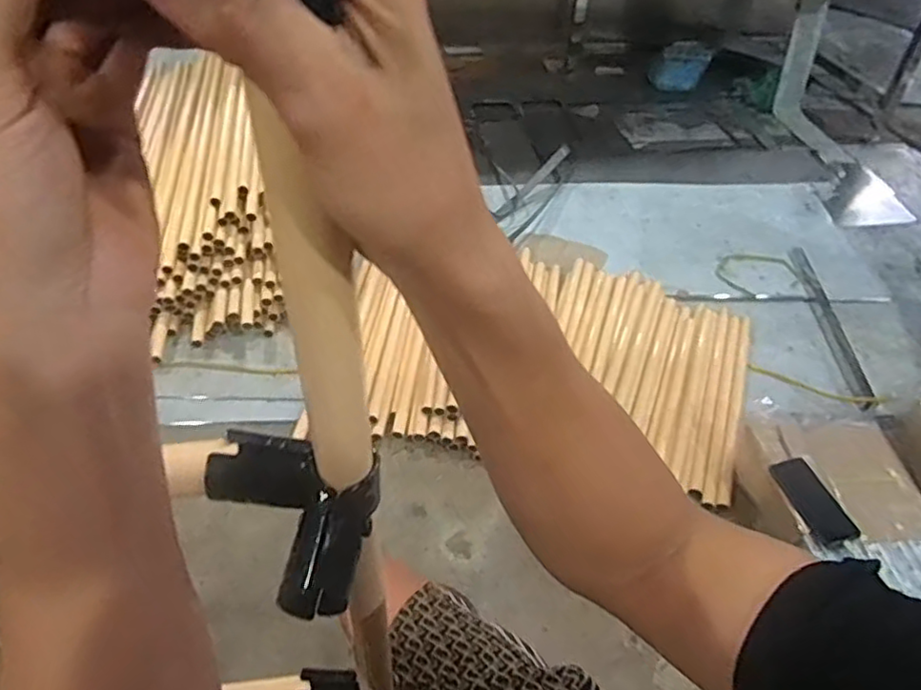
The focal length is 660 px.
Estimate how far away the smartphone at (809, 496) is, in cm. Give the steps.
Opposite edges: (781, 461), (842, 542)
Physical size across the view ≈ 17.8 cm
Size in the image = √((842 - 781)² + (542 - 461)²) = 101 px
Depth = focal length · physical size / size in the image = 660 · 17.8 / 101 = 116.3 cm
